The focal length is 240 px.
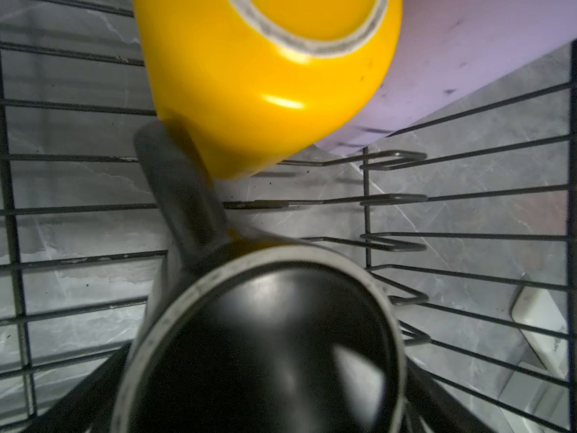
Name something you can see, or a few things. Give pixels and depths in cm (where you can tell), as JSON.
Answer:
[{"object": "overturned yellow mug", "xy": [257, 94], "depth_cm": 5.8}, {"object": "glossy black mug", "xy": [257, 337]}]

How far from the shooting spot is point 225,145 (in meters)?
0.079

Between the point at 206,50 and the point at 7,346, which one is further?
the point at 7,346

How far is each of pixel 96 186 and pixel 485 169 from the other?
0.383 m

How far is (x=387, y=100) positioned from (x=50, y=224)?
0.196m

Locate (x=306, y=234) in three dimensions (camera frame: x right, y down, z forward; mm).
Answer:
(13, 14, 204)

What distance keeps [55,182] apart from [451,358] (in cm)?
39.3

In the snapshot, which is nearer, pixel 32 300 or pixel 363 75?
pixel 363 75

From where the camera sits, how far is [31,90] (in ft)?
0.402

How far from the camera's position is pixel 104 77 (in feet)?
0.454

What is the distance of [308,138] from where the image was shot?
76mm

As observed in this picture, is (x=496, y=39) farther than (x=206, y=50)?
Yes

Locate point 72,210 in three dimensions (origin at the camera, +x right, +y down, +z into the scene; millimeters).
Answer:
(-128, -4, 128)

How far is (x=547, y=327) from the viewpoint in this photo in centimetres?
33.3

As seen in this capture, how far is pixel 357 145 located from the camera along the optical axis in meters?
0.166

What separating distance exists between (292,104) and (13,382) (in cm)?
20.8

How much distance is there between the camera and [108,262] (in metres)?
0.141

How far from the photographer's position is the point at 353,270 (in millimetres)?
67
